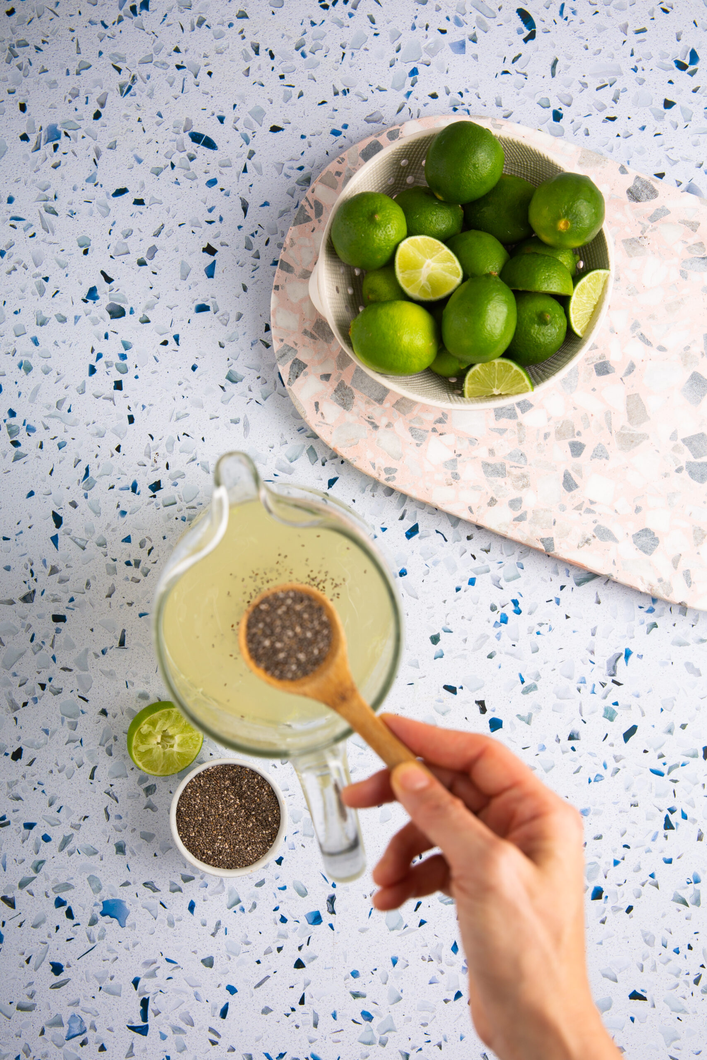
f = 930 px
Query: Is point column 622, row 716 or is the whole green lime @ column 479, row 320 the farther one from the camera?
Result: point column 622, row 716
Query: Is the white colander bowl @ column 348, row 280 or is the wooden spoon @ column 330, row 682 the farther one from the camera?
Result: the white colander bowl
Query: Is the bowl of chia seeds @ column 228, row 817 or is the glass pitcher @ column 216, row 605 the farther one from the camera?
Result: the bowl of chia seeds
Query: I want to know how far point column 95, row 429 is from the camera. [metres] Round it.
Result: 0.63 metres
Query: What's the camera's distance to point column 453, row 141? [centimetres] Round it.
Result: 55 centimetres
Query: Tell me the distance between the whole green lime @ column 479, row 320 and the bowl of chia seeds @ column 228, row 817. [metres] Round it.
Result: 0.35 metres
